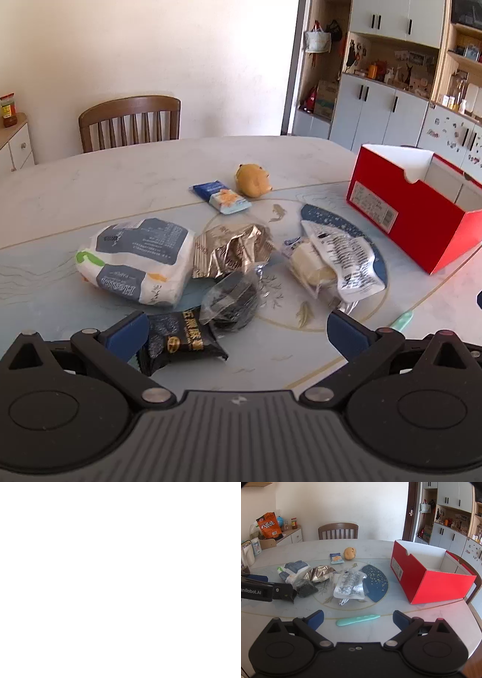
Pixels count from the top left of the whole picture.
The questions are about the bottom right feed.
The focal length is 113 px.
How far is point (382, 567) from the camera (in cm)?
40.7
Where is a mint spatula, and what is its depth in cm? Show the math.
Pixel: (358, 620)
Edges: (335, 623), (380, 616)
Apparent span = sqrt((380 - 335)^2 + (623 - 616)^2) = 46 px
Real span ≈ 9.9 cm
Depth = focal length * real span / apparent span = 113 * 9.9 / 46 = 24.3 cm
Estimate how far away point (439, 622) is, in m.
0.070
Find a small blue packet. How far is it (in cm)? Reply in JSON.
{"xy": [336, 558], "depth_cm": 42.3}
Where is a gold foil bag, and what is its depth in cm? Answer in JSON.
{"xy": [321, 573], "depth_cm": 30.8}
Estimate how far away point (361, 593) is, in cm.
25.8
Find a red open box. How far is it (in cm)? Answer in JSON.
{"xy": [429, 578], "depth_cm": 21.1}
